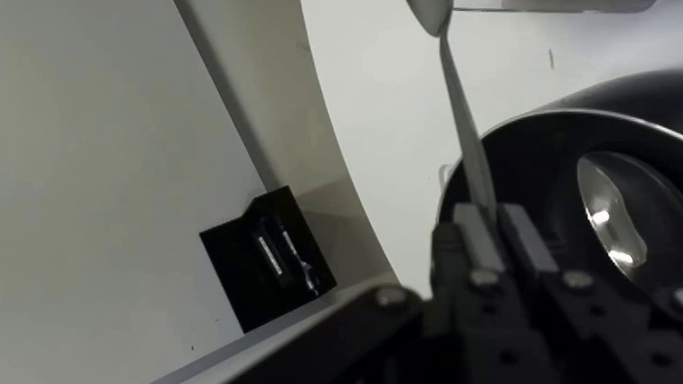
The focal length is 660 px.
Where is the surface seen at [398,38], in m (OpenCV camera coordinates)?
(0.047, -0.127, 0.538)

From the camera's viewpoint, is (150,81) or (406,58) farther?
(150,81)

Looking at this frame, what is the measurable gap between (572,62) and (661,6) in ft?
0.227

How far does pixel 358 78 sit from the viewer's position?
0.614 meters

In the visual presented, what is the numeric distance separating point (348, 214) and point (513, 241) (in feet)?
4.295

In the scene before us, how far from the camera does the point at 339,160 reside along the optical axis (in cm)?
149.6

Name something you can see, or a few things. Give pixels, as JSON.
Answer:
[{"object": "spoon", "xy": [458, 91]}]

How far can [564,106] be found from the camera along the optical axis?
0.934ft

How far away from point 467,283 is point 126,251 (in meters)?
1.221

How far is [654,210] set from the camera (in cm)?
36.6

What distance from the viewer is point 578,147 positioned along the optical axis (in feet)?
1.286

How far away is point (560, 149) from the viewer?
15.53 inches

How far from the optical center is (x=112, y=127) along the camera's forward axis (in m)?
1.345

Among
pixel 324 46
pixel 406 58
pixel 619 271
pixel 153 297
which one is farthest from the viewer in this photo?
pixel 153 297

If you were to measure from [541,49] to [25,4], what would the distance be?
125.6cm

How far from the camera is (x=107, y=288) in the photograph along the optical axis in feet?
4.033

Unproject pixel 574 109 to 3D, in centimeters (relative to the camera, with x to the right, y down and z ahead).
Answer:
(10.0, -3.5, 27.7)

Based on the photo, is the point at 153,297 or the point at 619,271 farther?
the point at 153,297
